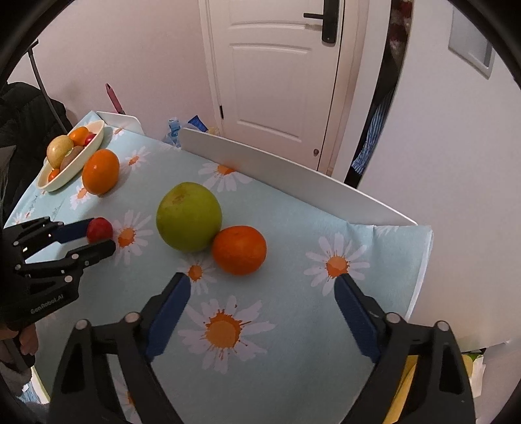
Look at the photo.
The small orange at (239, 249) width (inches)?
1.6 in
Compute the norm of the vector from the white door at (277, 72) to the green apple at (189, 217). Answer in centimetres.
106.3 cm
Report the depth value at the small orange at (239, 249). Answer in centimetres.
12.8 cm
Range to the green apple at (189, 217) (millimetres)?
126 mm
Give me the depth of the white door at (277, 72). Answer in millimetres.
833 mm
